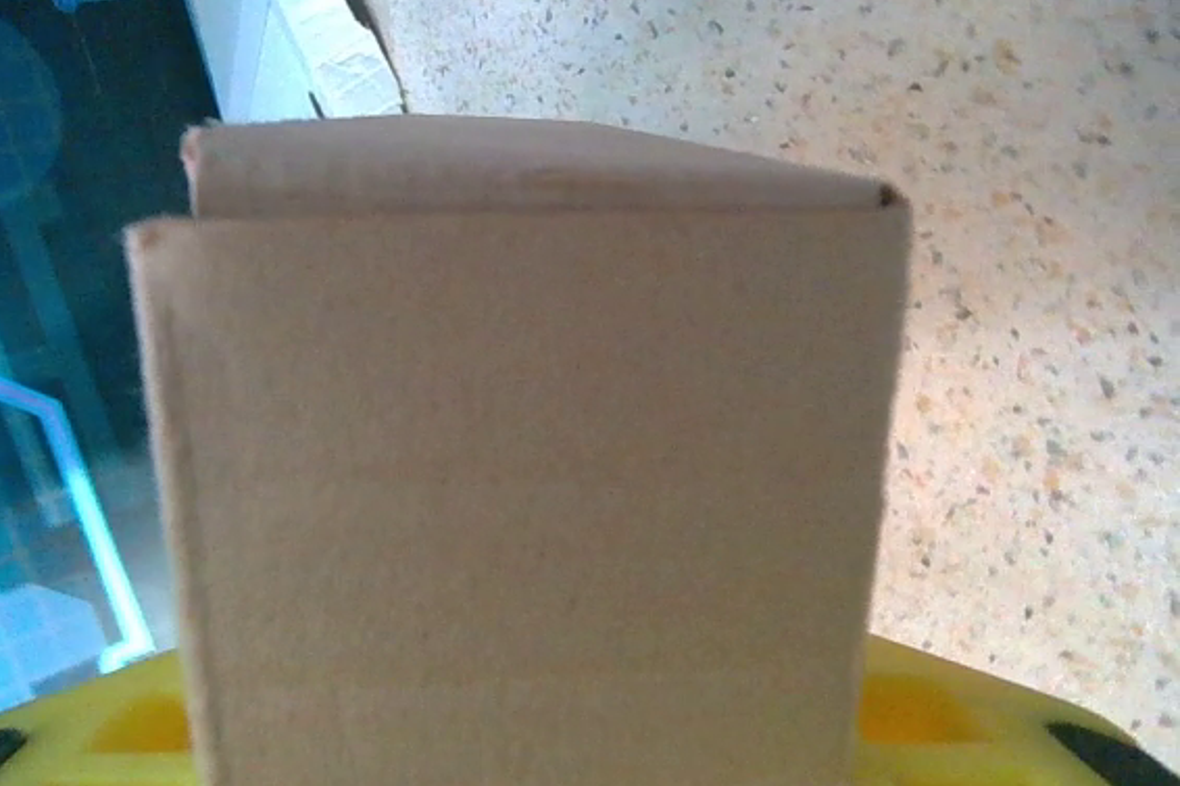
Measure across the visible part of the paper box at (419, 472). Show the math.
Actual size ~ 4.3 cm
Edge pixels: (161, 472), (880, 472)
Size in the image = 880 - 161 = 719 px
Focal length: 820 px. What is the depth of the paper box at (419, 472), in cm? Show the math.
Depth = focal length * actual size / size in the image = 820 * 4.3 / 719 = 4.9 cm
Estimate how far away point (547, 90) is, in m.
0.25
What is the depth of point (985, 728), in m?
0.06
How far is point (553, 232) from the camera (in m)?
0.04
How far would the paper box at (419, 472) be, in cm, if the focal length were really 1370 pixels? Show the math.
Depth = focal length * actual size / size in the image = 1370 * 4.3 / 719 = 8.2 cm
